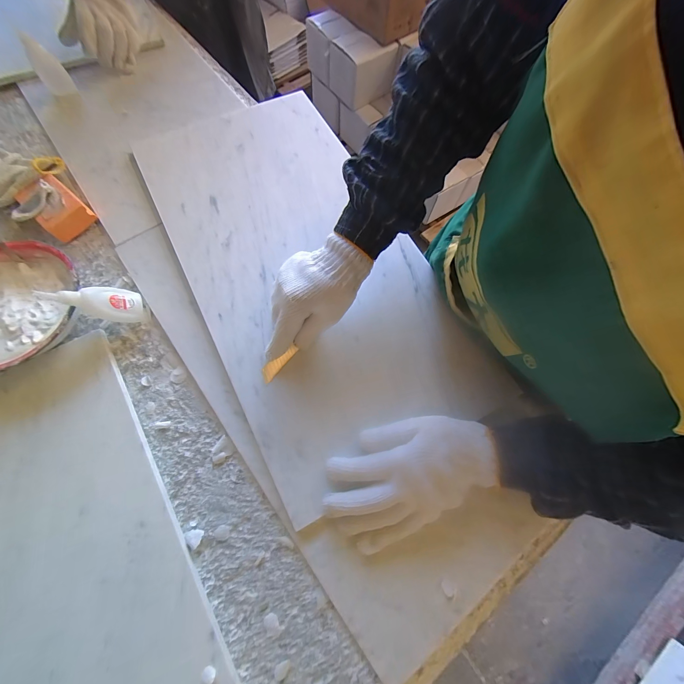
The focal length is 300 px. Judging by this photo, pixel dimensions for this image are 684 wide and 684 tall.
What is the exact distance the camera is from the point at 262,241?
41.8cm

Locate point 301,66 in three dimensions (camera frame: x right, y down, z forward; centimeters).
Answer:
(-22.4, -151.5, 162.5)

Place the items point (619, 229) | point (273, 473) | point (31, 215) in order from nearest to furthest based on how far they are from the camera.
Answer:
point (619, 229), point (273, 473), point (31, 215)

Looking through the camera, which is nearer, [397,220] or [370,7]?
[397,220]

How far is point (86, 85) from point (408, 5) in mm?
1185

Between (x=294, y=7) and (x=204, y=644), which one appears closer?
(x=204, y=644)

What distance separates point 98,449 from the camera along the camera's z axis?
0.33m

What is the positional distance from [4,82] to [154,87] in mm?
249

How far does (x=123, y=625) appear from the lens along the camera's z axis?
0.28 m

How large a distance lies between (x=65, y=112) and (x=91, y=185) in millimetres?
184

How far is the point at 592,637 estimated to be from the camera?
907 mm

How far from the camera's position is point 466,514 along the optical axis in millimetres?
325

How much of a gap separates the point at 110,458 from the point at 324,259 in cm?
32.3

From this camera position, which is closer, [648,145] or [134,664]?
[648,145]

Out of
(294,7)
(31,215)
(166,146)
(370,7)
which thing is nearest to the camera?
(31,215)

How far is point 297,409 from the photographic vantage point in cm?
34.7

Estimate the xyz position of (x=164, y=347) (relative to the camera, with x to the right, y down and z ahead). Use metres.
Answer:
(-0.229, 0.007, 0.381)

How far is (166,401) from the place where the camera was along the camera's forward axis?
35.9 centimetres

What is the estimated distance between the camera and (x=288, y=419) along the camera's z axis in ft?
1.12

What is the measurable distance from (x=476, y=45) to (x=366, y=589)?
485mm

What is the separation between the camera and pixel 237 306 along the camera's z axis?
0.39 metres

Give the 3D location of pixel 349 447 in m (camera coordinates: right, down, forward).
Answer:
(0.008, 0.117, 0.327)

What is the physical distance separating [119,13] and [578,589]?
185.9cm
